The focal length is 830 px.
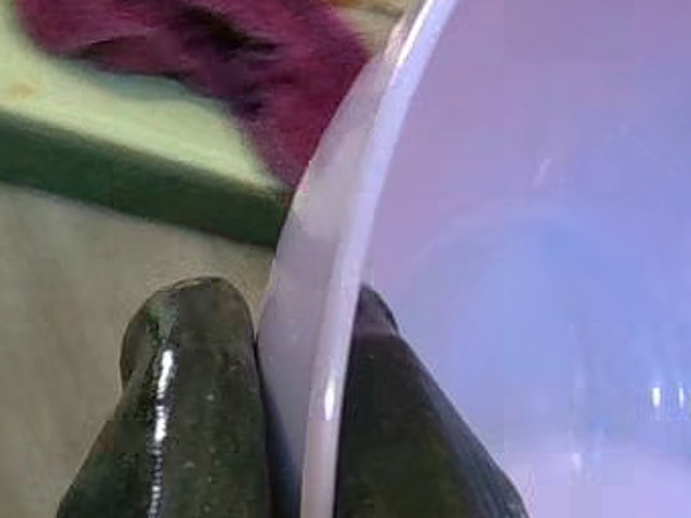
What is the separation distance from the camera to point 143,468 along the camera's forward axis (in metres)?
0.060

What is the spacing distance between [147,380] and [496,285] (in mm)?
76

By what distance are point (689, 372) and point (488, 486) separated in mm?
107

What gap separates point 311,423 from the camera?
0.063 m

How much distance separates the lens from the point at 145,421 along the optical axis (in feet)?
0.210

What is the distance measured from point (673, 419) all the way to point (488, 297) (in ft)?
0.165

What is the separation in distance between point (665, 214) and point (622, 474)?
4.6 cm

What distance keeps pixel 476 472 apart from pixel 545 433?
3.35 inches

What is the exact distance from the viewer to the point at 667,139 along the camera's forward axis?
0.141m

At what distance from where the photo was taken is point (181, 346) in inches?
2.80

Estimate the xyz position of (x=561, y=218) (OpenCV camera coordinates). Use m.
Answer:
(0.034, -0.007, 0.138)

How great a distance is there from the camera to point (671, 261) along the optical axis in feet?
0.500

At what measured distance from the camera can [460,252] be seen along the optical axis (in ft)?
0.411

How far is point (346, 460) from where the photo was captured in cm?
6.3

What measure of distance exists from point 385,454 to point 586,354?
93 mm

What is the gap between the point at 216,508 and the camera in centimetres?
5.8

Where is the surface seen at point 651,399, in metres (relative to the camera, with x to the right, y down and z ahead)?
(0.054, 0.025, 0.155)

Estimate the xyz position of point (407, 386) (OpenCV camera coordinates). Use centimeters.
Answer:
(0.5, 1.0, 6.7)
